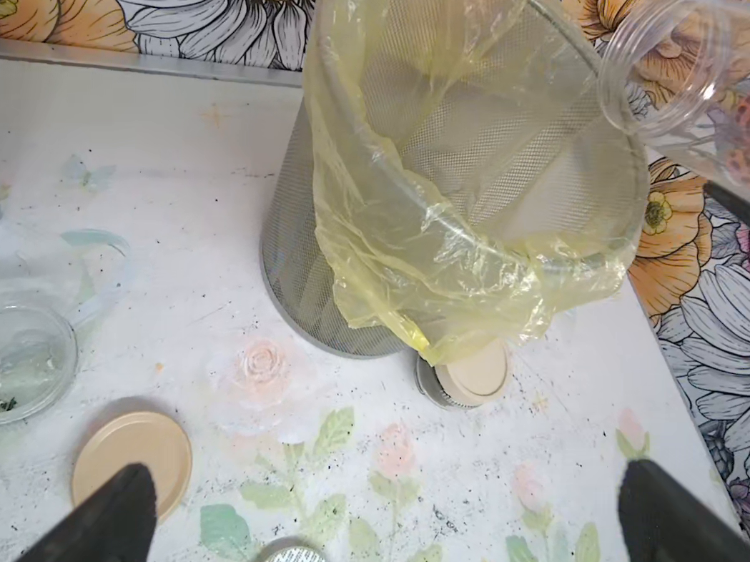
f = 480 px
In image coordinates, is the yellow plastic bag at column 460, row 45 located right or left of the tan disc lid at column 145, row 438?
right
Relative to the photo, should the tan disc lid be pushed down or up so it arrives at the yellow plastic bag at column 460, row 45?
up
